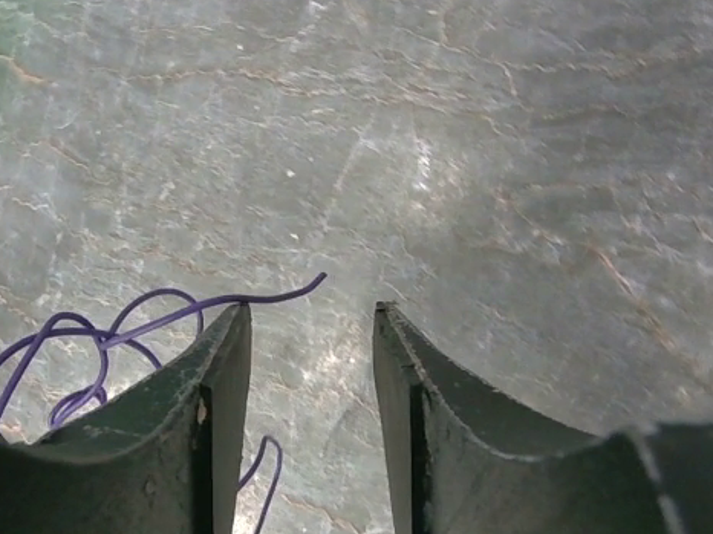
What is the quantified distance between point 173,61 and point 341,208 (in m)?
0.113

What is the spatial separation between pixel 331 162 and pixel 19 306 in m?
0.205

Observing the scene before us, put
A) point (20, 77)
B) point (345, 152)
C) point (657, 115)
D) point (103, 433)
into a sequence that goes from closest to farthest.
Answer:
1. point (103, 433)
2. point (657, 115)
3. point (345, 152)
4. point (20, 77)

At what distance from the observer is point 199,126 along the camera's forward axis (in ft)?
0.871

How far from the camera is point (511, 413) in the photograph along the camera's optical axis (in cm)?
8.4

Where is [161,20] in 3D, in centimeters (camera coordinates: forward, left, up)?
(27.4, 9.3, 11.7)

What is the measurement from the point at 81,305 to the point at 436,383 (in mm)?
254

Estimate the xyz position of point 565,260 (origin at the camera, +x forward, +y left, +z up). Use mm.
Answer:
(203, -69, 2)

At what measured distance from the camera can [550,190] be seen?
20.5cm

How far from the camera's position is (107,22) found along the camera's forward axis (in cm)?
28.9

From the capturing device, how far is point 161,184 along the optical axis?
0.904 feet

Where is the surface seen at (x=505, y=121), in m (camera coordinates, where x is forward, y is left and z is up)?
(0.210, -0.052, 0.051)

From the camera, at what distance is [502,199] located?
211 mm

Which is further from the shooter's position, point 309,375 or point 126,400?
point 309,375

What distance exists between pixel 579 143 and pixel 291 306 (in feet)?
0.409

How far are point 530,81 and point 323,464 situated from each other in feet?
0.538

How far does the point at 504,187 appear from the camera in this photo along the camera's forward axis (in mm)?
211

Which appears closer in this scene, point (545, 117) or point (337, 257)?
point (545, 117)

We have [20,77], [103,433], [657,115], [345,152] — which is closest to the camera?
[103,433]

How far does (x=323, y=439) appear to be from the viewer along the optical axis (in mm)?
242

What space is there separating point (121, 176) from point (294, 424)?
14.7 centimetres

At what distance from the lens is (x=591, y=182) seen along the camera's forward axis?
19.9 centimetres
